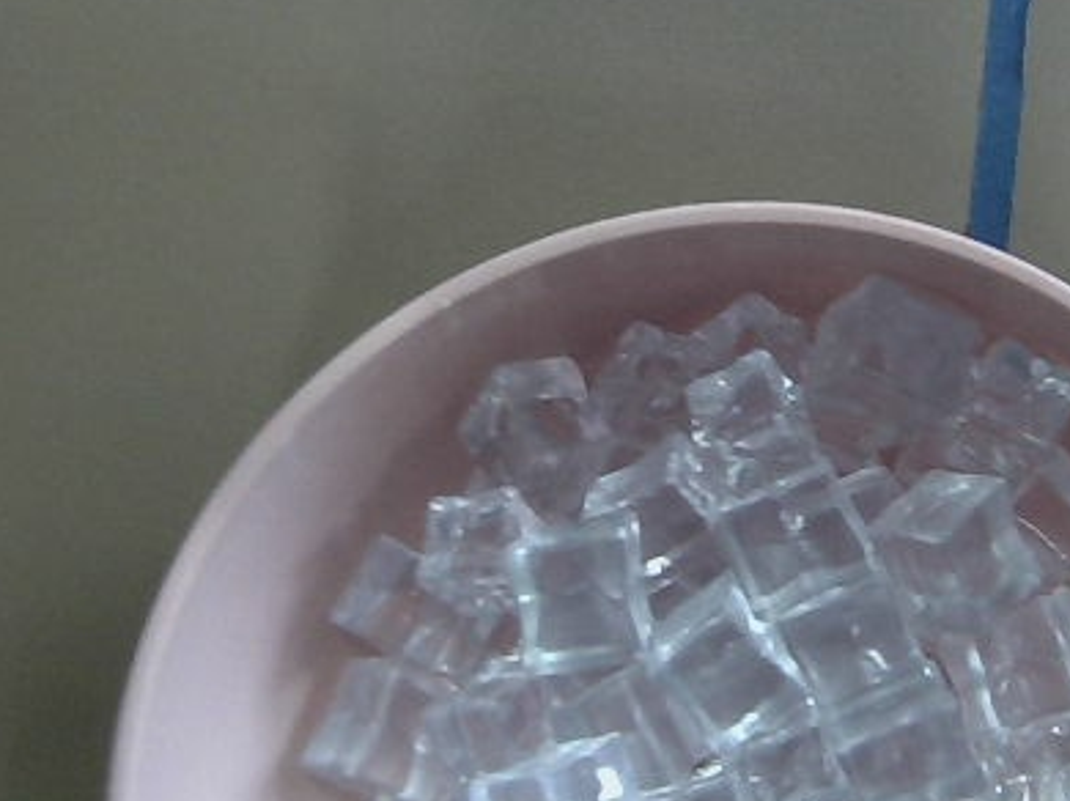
**What's the ice located at column 574, row 571's width (cm)? A rough figure will do. Reply in plain English.**
2 cm

